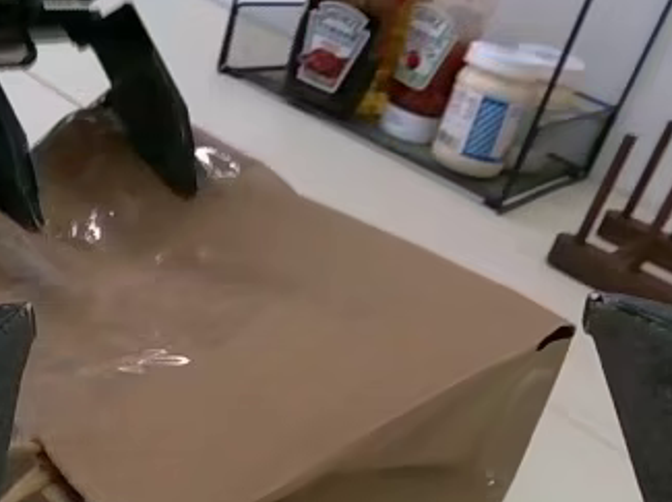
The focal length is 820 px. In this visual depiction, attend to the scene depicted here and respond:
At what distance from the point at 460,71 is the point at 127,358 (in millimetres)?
515

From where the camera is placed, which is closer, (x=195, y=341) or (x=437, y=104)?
(x=195, y=341)

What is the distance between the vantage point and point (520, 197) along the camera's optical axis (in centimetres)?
65.3

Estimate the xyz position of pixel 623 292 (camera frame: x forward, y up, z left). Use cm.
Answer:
(53.0, -2.6, -17.6)

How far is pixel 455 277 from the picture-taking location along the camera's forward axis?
251 millimetres

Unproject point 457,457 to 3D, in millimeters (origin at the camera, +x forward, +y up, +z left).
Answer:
(221, -55, -32)

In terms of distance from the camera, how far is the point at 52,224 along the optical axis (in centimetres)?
26.9

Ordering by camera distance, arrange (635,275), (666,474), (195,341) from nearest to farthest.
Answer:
(666,474) < (195,341) < (635,275)

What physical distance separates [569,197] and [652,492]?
62.0cm

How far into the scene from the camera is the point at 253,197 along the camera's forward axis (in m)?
0.29

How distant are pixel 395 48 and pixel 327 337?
50.4 cm

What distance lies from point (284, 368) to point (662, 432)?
0.13 m

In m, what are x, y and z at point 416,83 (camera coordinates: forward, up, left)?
(0.684, 0.138, -0.064)

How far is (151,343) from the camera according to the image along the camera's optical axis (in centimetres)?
22.5

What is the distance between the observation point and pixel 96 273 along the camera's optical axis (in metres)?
0.25

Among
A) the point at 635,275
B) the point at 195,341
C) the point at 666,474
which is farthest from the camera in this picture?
the point at 635,275

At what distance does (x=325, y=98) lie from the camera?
0.69m

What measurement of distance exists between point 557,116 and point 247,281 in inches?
19.14

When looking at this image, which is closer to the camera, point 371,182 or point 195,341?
point 195,341

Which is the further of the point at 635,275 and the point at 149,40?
the point at 635,275

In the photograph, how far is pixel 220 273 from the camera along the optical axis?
26.0 centimetres

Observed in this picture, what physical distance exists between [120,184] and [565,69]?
461mm

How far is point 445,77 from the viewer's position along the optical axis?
676 millimetres
